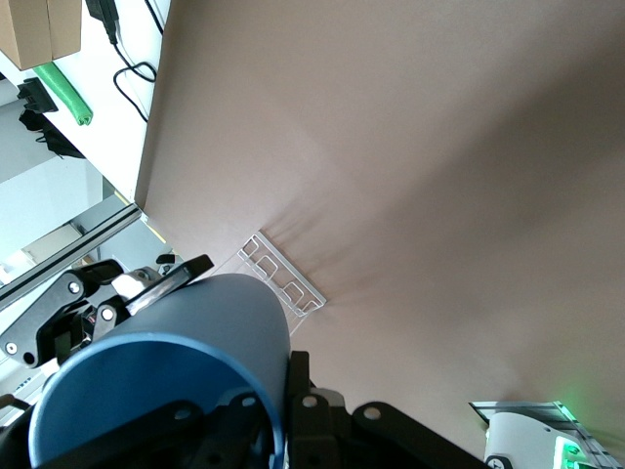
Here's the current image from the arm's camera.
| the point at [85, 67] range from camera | 34.3 in |
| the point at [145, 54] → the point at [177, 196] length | 14.8 in |
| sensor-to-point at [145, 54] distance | 28.4 in |
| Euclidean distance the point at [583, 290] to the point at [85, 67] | 42.2 in |
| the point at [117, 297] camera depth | 9.1 in |
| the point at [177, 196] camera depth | 39.5 in |
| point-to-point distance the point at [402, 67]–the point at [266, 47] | 8.5 in |
